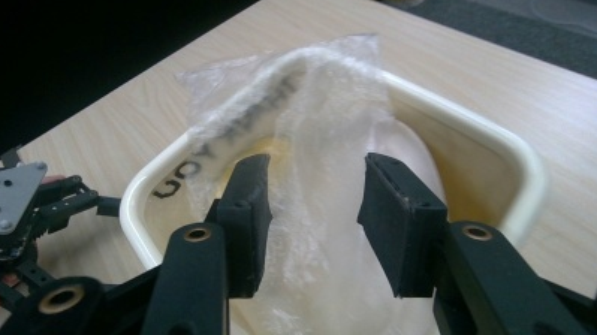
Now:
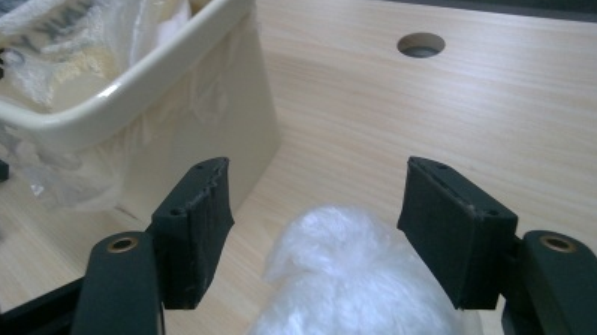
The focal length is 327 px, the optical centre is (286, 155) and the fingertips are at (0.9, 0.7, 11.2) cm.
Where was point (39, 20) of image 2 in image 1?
[224, 125]
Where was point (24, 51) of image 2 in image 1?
[202, 160]
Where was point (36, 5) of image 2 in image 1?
[225, 110]
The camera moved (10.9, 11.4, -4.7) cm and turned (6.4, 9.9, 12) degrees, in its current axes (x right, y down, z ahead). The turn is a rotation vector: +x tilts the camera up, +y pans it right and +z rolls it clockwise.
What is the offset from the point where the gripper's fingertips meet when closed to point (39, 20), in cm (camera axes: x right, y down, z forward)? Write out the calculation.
In image 1: (224, 125)
Lens distortion: small
Without the rotation = (224, 125) rotated by (-6.4, -9.9, -12) degrees = (162, 181)
Disparity in y = 181 - 20 = 161 px
Pixels from centre = 181 - 155 = 26 px
Depth = (focal length * move down - pixels from centre * move ahead) / disparity = (327 * 11.4 - 26 * (-4.7)) / 161 = (3727.8 - (-122.2)) / 161 = 3850 / 161 = 23.9 cm
Right of the camera ~ -18.3 cm
Down from the camera ~ -10.0 cm
Offset = (right, down, depth) - fingertips = (-18.3, -10.0, 23.9) - (0.9, 0.7, 11.2) = (-19.2, -10.7, 12.7) cm
Would closing now pinch that exact spot? no
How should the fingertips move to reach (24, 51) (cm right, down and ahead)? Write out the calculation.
In image 1: (202, 160)
Lens distortion: small
Without the rotation = (202, 160) rotated by (-6.4, -9.9, -12) degrees = (144, 223)
Disparity in y = 223 - 51 = 172 px
Pixels from centre = 223 - 155 = 68 px
Depth = (focal length * move down - pixels from centre * move ahead) / disparity = (327 * 11.4 - 68 * (-4.7)) / 172 = (3727.8 - (-319.6)) / 172 = 4047.4 / 172 = 23.5 cm
Right of the camera ~ -19.1 cm
Down from the camera ~ -7.6 cm
Offset = (right, down, depth) - fingertips = (-19.1, -7.6, 23.5) - (0.9, 0.7, 11.2) = (-20.0, -8.3, 12.3) cm
Would closing now pinch that exact spot? no
